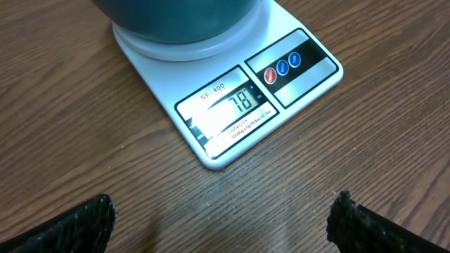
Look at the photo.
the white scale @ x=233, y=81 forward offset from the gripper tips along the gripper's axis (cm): 11.9
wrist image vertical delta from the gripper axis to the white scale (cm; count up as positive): 2.2
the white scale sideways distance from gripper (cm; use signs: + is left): -0.7
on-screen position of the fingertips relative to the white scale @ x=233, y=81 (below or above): below
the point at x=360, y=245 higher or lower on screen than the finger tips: lower
